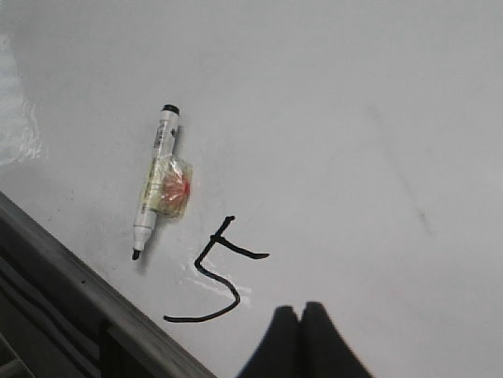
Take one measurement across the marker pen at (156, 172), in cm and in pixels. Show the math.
Actual size ≈ 12.8 cm
Endpoints: (136, 259), (172, 105)
Size in pixels = sqrt((172 - 136)^2 + (259 - 105)^2) = 158 px
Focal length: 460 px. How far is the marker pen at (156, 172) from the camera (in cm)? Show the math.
Distance = focal length * actual size / size in pixels = 460 * 12.8 / 158 = 37.3 cm
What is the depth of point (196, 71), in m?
0.410
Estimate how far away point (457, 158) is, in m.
0.295
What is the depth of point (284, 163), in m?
0.345
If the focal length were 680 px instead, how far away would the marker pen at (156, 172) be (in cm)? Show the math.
Distance = focal length * actual size / size in pixels = 680 * 12.8 / 158 = 55.1 cm
